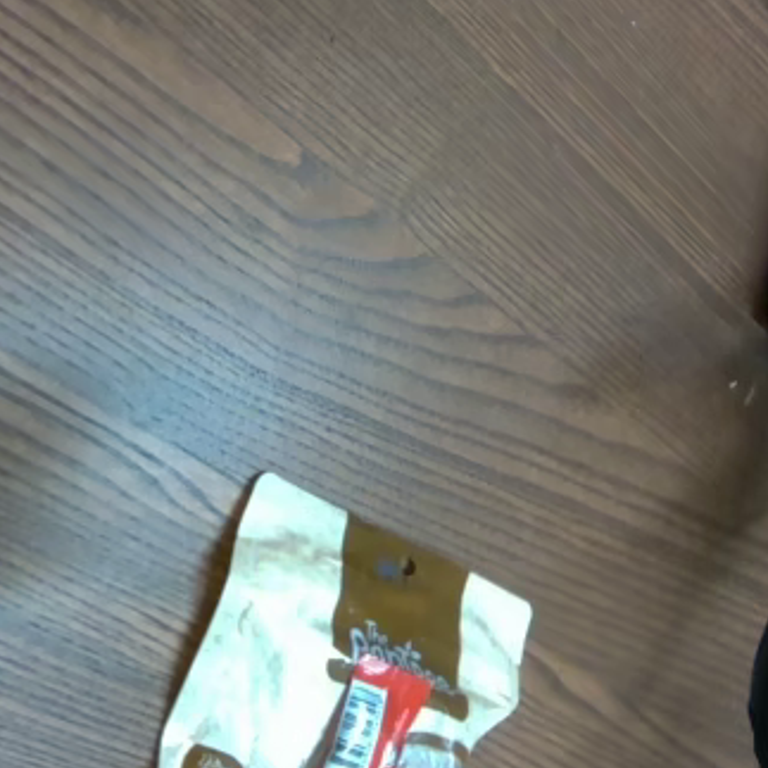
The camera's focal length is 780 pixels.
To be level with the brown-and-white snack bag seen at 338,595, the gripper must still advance 15.3 cm.
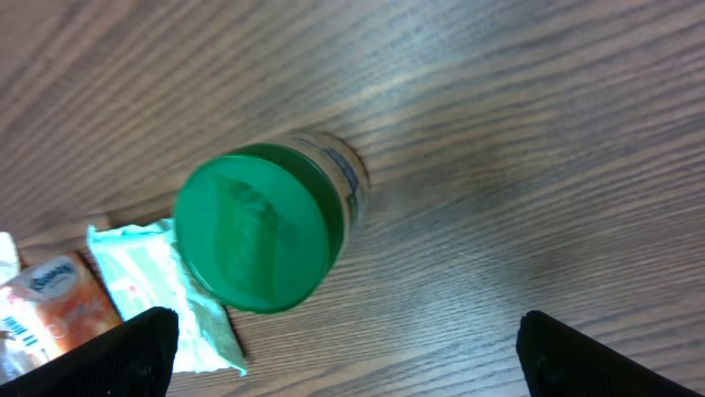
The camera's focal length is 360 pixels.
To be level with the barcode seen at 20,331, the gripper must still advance 10.1 cm.
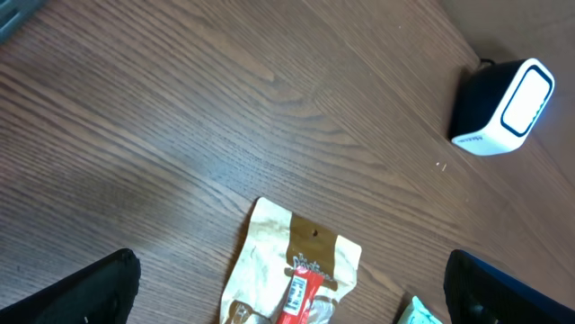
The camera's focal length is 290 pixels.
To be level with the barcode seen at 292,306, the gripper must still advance 11.2 cm.
